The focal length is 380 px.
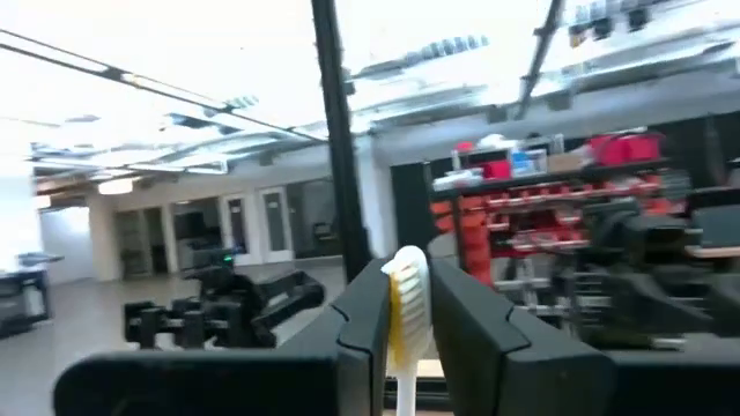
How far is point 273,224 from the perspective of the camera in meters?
5.25

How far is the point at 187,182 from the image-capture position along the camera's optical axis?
17.317 feet

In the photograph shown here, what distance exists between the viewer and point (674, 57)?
13.192 ft

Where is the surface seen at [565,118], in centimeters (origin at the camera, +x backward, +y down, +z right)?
(-461.0, -114.2, 243.2)

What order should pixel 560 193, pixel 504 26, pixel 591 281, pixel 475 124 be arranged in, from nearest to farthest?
1. pixel 591 281
2. pixel 560 193
3. pixel 504 26
4. pixel 475 124

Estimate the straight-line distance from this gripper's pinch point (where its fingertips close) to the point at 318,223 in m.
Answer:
5.19

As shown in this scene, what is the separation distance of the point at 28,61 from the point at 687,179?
6537mm

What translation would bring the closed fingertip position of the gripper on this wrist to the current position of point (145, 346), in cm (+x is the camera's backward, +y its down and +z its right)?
(-42.3, 17.9, -33.8)

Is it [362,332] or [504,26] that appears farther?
[504,26]

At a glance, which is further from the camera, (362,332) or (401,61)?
(401,61)

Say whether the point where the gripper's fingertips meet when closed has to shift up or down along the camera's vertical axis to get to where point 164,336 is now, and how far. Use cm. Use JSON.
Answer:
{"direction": "down", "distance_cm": 17.3}

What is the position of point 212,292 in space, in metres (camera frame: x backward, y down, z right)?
(-0.611, 0.138, -0.263)

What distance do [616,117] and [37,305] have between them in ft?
24.65

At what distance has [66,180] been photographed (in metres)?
5.16

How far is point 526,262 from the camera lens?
6.978 ft

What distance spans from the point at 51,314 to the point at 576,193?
20.016ft

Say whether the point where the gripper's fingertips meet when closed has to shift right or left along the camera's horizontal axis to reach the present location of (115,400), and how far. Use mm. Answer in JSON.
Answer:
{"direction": "left", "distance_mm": 34}

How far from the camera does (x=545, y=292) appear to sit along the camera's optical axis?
2033 millimetres

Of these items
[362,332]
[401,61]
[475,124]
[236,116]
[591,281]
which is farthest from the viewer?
[475,124]

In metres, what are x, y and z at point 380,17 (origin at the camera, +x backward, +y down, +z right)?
(-3.313, -1.722, 0.086)

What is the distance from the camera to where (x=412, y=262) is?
10.0 cm

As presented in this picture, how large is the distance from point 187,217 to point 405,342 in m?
5.75

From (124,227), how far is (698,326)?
6207 millimetres

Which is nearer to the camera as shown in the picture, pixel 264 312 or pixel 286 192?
pixel 264 312

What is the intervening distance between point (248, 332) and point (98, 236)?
579.7 centimetres

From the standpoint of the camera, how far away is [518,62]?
13.355 ft

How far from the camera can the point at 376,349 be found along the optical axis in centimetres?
6.6
